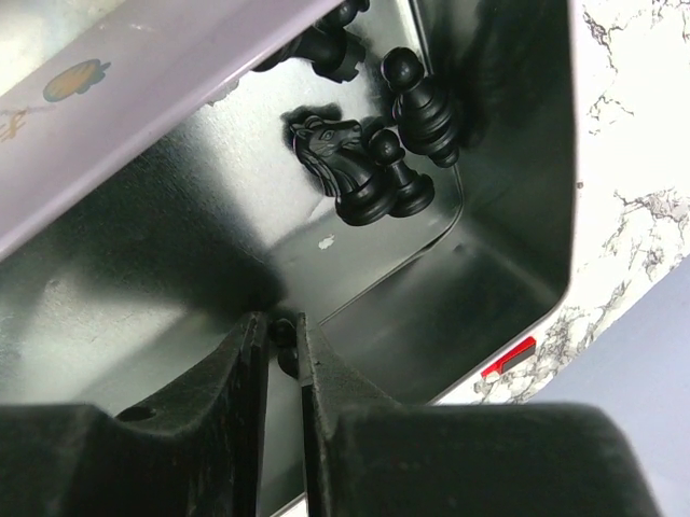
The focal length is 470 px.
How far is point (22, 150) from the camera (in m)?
0.067
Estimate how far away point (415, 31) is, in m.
0.113
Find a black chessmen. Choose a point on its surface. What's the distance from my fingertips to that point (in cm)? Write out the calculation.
Where the fingertips would meet: at (281, 320), depth ≈ 14.9 cm
Black chessmen: at (424, 110), depth ≈ 11.3 cm
Ahead = object depth - fingertip depth = 11.3 - 14.9 = -3.6 cm
Right of the fingertips ≈ 3.6 cm
Down from the fingertips ≈ -5.5 cm
Total distance = sqrt(ahead^2 + right^2 + down^2) = sqrt((-3.6)^2 + 3.6^2 + (-5.5)^2) = 7.5 cm
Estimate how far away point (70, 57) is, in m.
0.082
